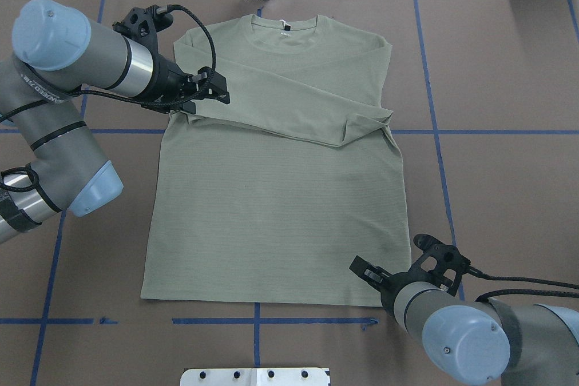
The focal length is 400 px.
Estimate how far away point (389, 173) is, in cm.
86.1
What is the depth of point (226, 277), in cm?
78.4
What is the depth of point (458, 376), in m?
0.418
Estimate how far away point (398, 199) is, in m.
0.838
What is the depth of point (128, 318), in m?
0.758
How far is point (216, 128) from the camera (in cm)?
89.4
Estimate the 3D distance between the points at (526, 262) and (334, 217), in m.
0.391
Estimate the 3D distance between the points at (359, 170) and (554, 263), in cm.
42.5
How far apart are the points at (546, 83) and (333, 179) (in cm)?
57.5
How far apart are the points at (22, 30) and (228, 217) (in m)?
0.493
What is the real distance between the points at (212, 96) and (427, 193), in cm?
50.2
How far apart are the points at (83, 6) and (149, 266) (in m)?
0.700
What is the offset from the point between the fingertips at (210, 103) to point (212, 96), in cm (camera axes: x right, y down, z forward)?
1.4, 0.1, -6.9
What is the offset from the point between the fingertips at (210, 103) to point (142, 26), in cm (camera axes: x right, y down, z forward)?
-7.7, -8.6, -14.0
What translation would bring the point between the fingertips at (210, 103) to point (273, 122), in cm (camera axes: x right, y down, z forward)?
11.7, 0.9, 17.5
